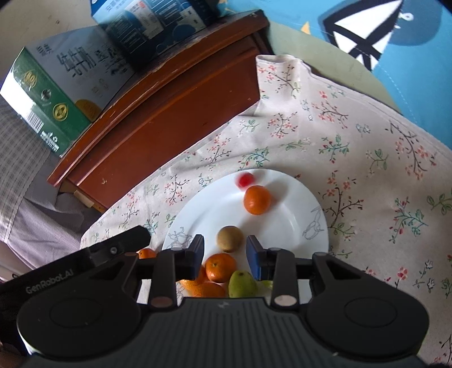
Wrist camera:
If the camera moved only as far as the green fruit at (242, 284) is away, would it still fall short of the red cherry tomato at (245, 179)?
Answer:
Yes.
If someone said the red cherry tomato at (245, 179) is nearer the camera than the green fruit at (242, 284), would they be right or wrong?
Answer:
Wrong.
